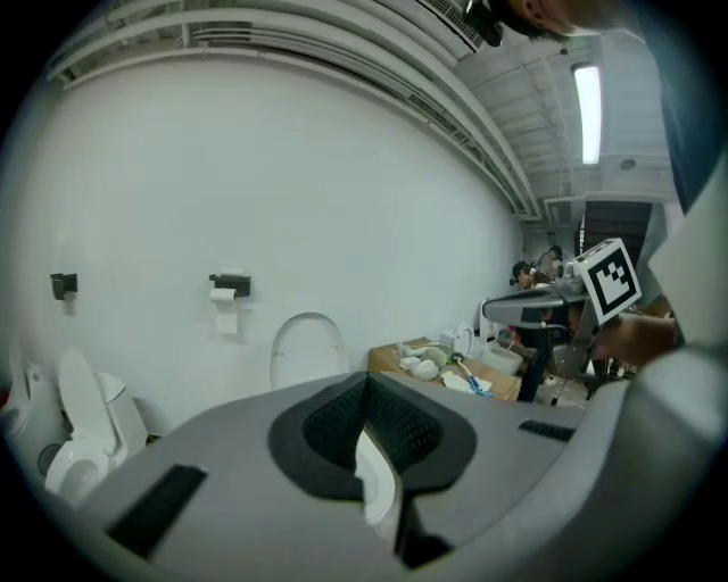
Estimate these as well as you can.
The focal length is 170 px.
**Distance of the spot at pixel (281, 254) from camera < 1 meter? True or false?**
True

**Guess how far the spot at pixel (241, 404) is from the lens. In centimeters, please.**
Looks like 6.1 centimeters.

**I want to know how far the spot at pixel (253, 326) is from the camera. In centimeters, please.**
About 74.2 centimeters from the camera.

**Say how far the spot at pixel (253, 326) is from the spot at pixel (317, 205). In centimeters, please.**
About 69.5 centimeters, straight-line.

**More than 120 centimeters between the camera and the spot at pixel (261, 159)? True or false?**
False

